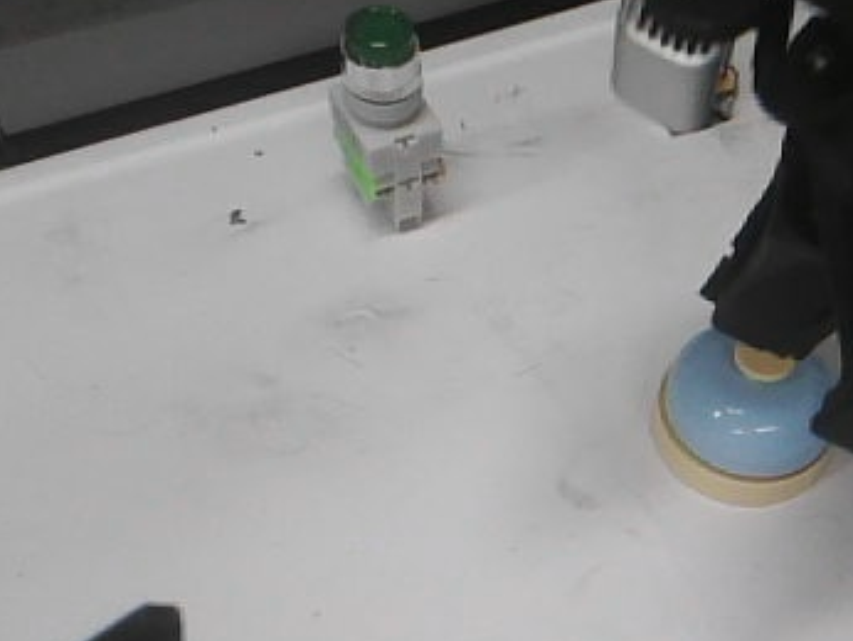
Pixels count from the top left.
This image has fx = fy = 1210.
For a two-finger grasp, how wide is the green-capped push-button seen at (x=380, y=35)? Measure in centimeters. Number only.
2.3

